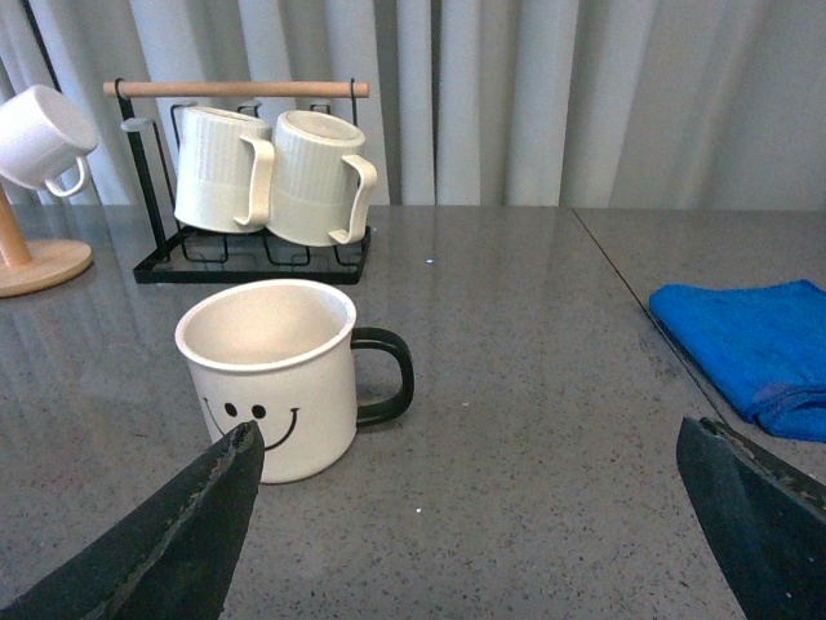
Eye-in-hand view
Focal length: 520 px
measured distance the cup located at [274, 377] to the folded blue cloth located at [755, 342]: 34.8 cm.
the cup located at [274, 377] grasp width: 11.0 cm.
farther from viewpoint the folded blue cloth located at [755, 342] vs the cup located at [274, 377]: The folded blue cloth.
